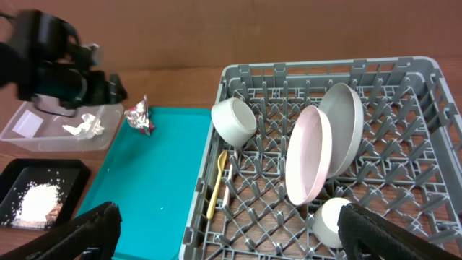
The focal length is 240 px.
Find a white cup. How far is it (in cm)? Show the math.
Position in the image: (233, 118)
Edge pixels: (221, 101), (247, 140)
Size in pixels = sqrt((247 - 221)**2 + (140 - 101)**2) = 47 px
Physical size ~ 10.3 cm
Depth = focal length * physical size / size in pixels = 240 * 10.3 / 47 = 52.6 cm
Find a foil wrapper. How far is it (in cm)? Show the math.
Position in the image: (137, 114)
Edge pixels: (127, 121), (149, 115)
Size in pixels = sqrt((149 - 127)**2 + (121 - 115)**2) = 23 px
Physical size ~ 6.4 cm
Depth = focal length * physical size / size in pixels = 240 * 6.4 / 23 = 66.8 cm
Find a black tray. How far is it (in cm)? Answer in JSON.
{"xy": [24, 170], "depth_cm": 71.3}
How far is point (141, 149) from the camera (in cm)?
66.7
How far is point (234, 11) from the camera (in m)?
0.632
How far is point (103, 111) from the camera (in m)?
0.663
